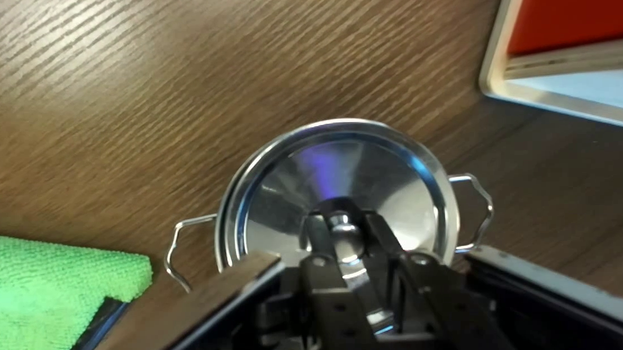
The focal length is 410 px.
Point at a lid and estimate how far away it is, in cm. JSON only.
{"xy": [341, 158], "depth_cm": 17.6}
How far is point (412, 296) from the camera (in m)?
0.116
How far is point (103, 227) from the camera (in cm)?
21.0
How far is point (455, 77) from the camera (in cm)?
19.8
